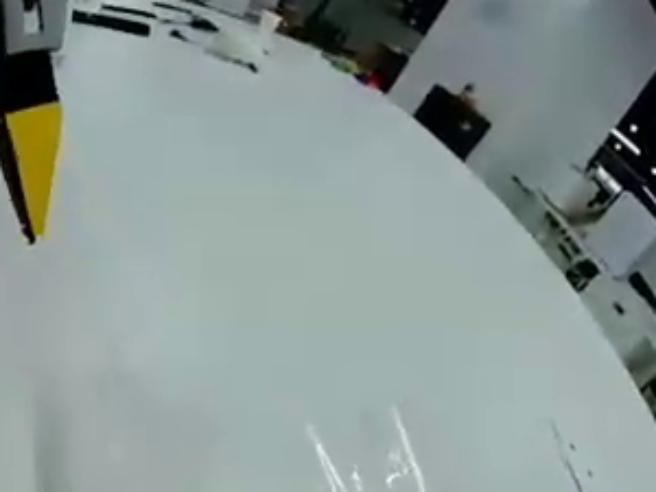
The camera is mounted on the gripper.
What distance is point [447, 68] from the camera at? (Unit: centimetres)
Answer:
255.5 cm
What distance is point [488, 416] from the camera at? (Unit: centimetres)
Answer:
34.1 cm
What distance is point [110, 490] from the camera at? (Unit: centimetres)
Answer:
14.3 cm
What distance is point [324, 191] from the camera at? (Unit: centimetres)
Answer:
49.2 cm
What distance is point [563, 359] from the camera at? (Unit: centimetres)
Answer:
56.7 cm
What distance is point [243, 197] from the camera at? (Unit: centimetres)
Answer:
38.3 cm
